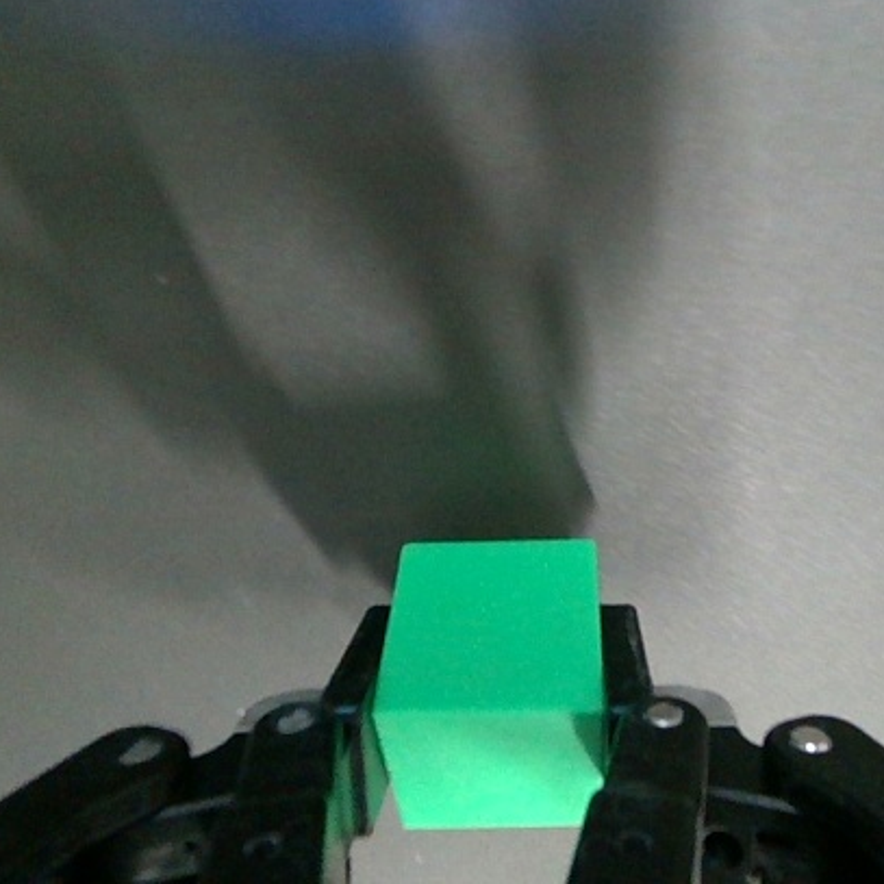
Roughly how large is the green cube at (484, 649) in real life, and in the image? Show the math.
Real span: about 4.8 cm
Opposite edges: (483, 542), (488, 829)
Apparent span = sqrt((488 - 483)^2 + (829 - 542)^2) = 287 px
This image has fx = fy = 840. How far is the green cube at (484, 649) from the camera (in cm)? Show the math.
Distance from the camera = focal length * real span / apparent span = 840 * 4.8 / 287 = 14.0 cm
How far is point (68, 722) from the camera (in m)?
0.179
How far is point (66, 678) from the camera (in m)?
0.170
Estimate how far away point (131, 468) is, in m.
0.140
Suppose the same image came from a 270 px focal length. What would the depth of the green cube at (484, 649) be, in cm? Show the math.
Distance from the camera = focal length * real span / apparent span = 270 * 4.8 / 287 = 4.5 cm
